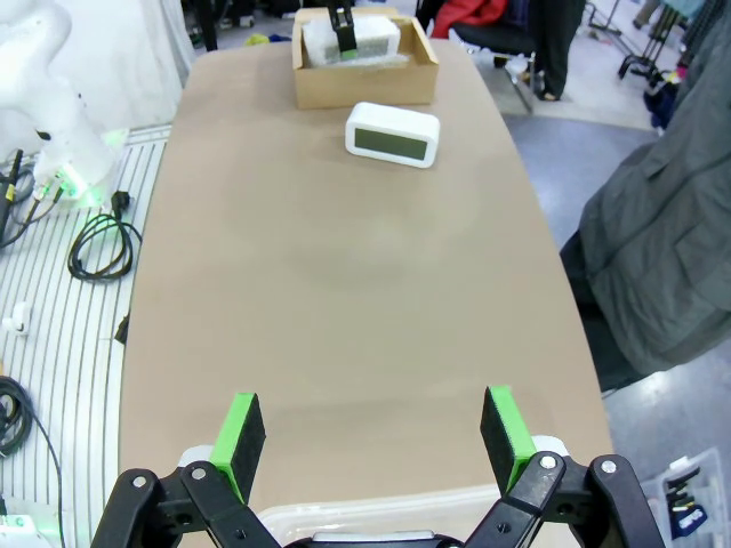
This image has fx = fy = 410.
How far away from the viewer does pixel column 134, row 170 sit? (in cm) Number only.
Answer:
78.6
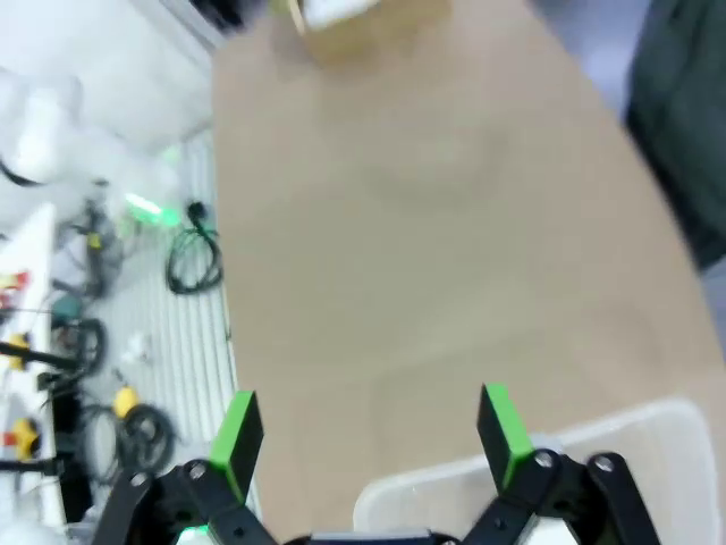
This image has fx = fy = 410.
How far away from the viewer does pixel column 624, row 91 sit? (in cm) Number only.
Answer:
134.8
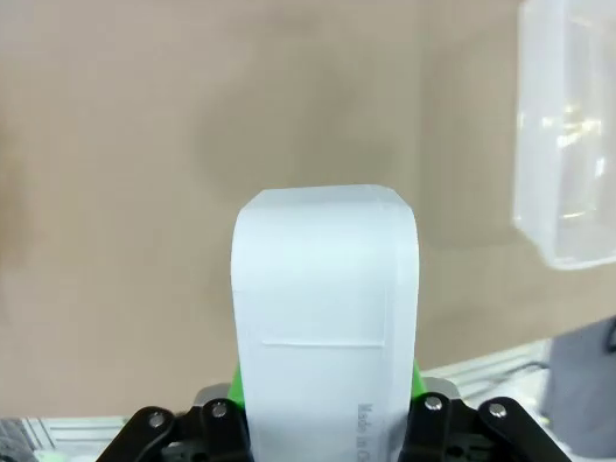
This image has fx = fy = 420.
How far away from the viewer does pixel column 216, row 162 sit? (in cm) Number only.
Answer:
42.0
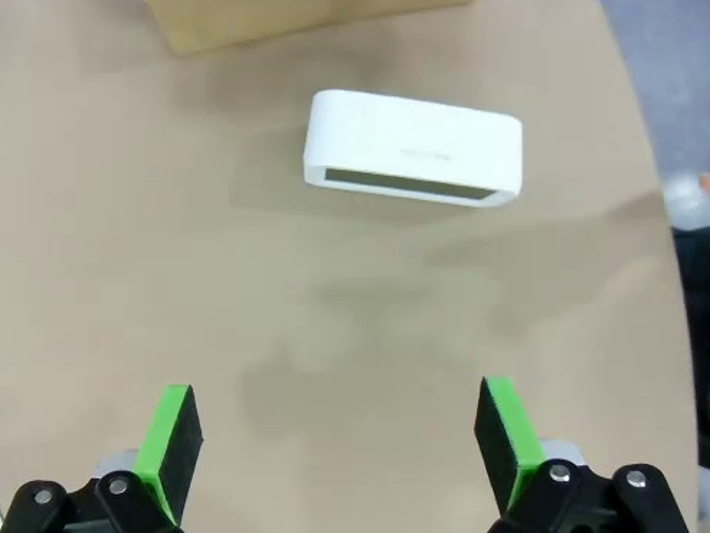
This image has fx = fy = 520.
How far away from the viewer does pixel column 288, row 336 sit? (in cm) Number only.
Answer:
35.8
